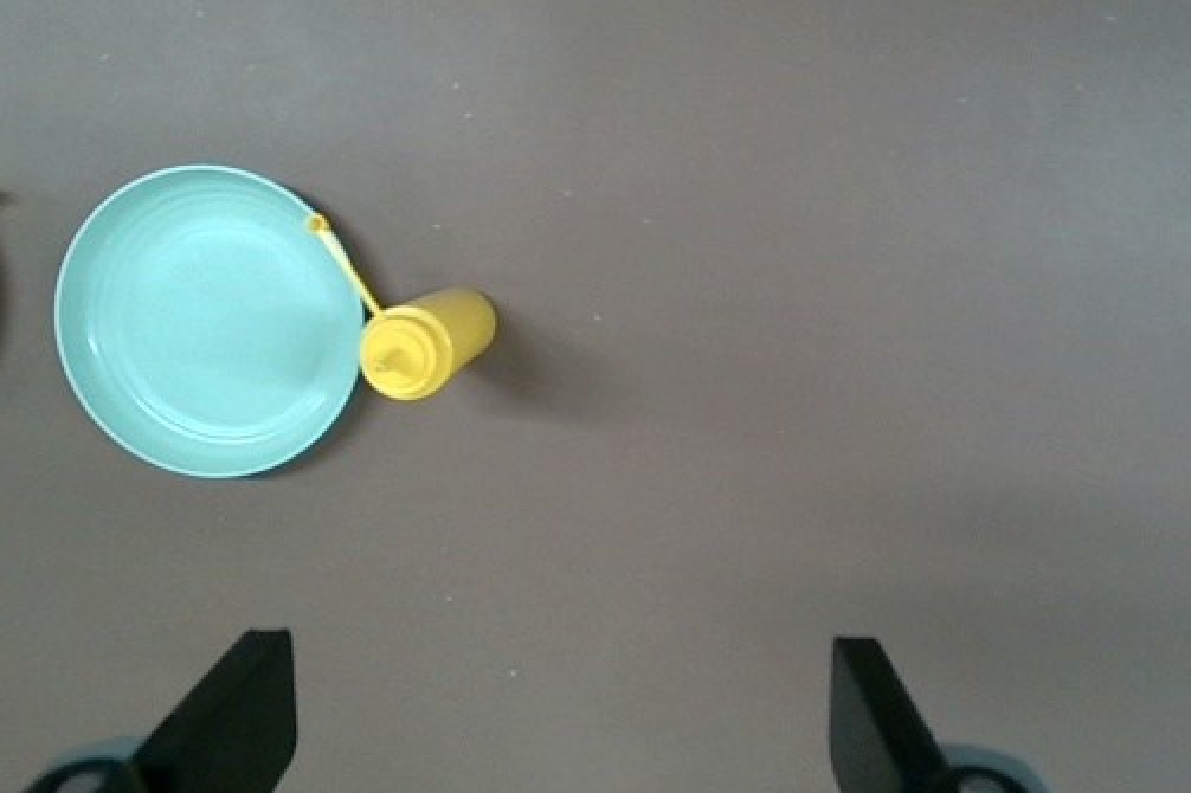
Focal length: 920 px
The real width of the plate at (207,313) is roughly 183mm.
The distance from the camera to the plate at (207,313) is 591mm.
